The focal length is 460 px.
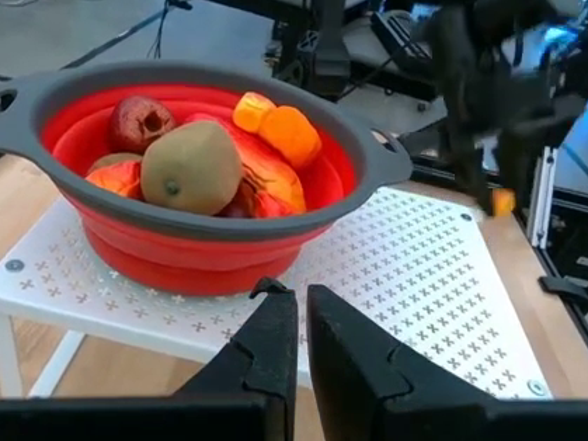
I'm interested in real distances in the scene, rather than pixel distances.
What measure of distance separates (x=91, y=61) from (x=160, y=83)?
10.089ft

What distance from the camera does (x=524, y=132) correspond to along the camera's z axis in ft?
1.486

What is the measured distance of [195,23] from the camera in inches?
153.44

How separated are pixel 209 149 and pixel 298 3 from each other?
900 mm

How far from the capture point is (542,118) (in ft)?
1.455

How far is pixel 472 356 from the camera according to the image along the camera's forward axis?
270mm

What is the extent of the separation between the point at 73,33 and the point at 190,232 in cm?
382.1

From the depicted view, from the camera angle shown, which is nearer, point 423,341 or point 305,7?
point 423,341

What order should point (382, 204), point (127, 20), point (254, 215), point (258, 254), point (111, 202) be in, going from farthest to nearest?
point (127, 20) → point (382, 204) → point (254, 215) → point (258, 254) → point (111, 202)

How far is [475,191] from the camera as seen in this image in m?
0.478

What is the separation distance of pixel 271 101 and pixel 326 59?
1.222ft

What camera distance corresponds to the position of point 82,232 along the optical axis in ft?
0.892

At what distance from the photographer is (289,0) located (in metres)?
1.007

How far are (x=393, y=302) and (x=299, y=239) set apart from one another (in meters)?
0.106

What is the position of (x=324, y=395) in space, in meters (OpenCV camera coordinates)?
(0.006, 0.033, 0.086)

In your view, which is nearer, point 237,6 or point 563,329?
point 563,329

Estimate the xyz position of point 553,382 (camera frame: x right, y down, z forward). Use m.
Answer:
(0.251, 0.158, 0.461)

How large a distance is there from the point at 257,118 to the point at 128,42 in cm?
354.2

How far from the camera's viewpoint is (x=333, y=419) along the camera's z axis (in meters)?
0.082

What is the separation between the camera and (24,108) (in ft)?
0.716

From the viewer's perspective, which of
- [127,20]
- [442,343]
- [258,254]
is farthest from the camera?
[127,20]

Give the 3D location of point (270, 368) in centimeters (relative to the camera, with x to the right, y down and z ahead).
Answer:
(-0.4, 2.1, 6.5)

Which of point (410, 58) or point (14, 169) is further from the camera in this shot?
point (410, 58)
